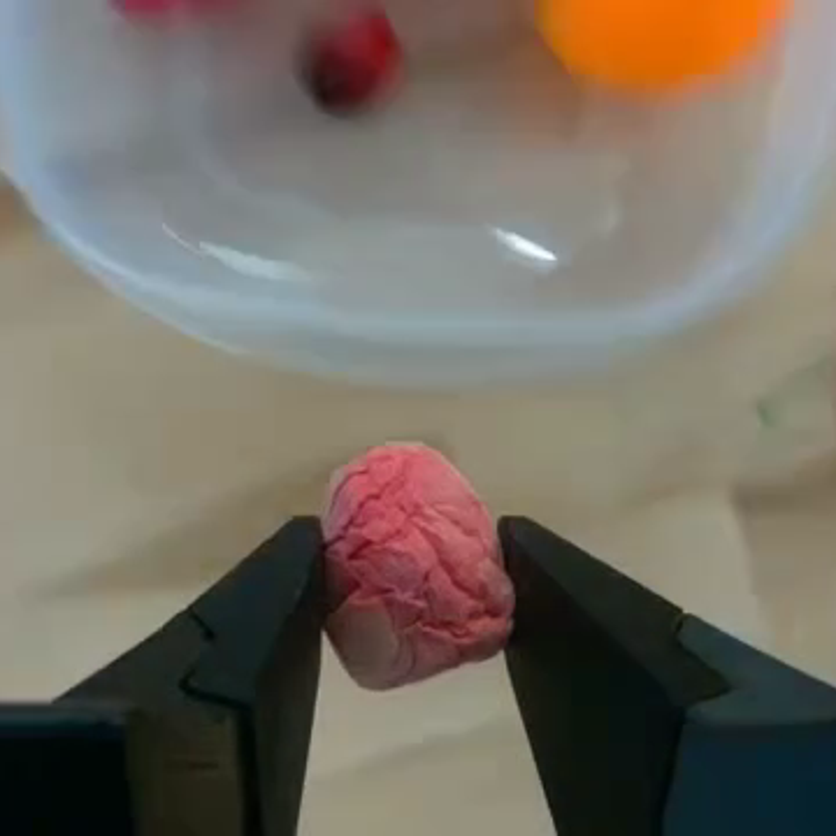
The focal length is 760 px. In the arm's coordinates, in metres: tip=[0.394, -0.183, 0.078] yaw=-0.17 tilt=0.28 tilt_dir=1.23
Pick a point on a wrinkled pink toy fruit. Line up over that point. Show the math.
Wrinkled pink toy fruit: pixel (414, 523)
Going straight down, the gripper lands at: (423, 555)
Offset right in the picture: about -0.003 m
Offset up in the picture: about 0.009 m
Picture right, in the arm's axes = (cos(yaw), sin(yaw)) = (cos(-0.17), sin(-0.17)) = (0.986, -0.169)
Picture up, in the arm's axes = (-sin(yaw), cos(yaw)) = (0.169, 0.986)
Move = offset right * picture right + offset up * picture up = -0.003 * (0.986, -0.169) + 0.009 * (0.169, 0.986) = (-0.001, 0.009) m
Goal = tip + move = (0.394, -0.183) + (-0.001, 0.009) = (0.393, -0.174) m
Length of the move = sqrt((-0.001)^2 + 0.009^2) = 0.009 m
Lined up before the move (within 0.02 m)? 0.009 < 0.02, so yes
